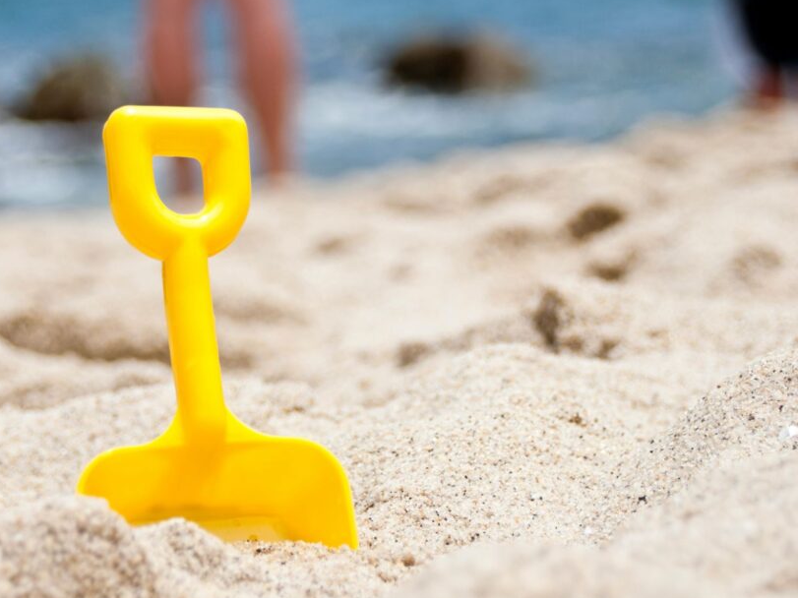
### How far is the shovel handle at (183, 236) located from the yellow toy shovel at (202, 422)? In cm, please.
6.4cm

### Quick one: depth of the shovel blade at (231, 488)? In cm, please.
52.0cm

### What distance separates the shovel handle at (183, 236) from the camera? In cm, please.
52.0cm

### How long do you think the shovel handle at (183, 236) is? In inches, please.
4.5in

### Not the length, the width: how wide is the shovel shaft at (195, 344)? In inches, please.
0.6in

